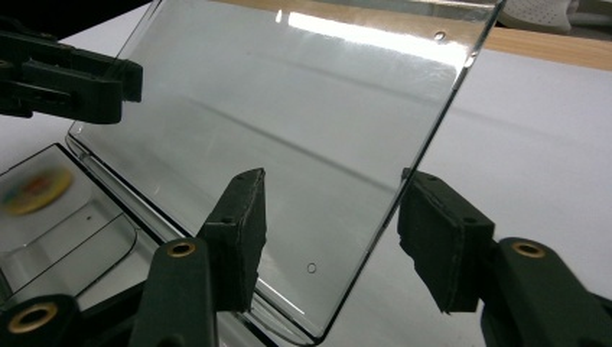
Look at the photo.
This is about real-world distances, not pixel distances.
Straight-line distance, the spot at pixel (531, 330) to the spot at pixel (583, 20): 75.1 in.
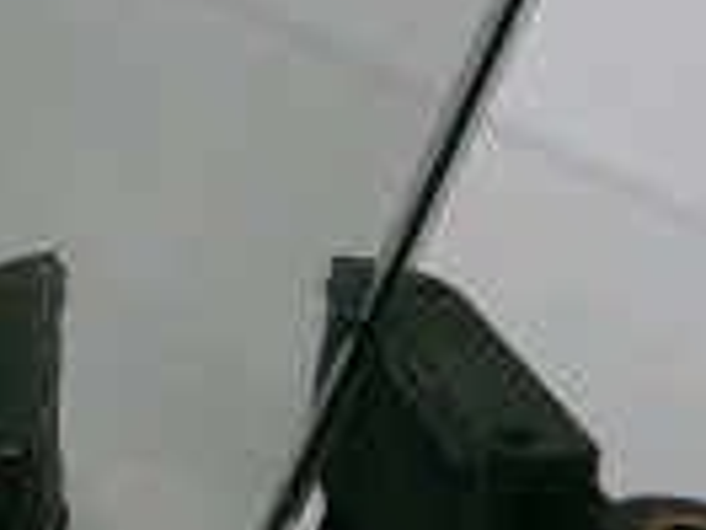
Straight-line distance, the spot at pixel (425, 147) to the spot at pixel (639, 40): 8.6 in.
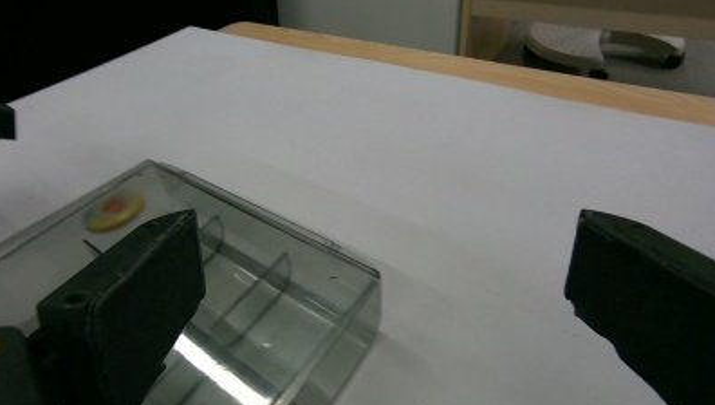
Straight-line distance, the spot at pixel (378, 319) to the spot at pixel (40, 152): 14.9 in.
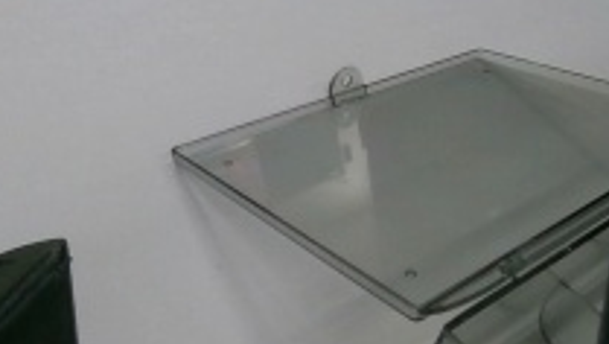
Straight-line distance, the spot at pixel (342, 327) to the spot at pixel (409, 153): 3.9 in.
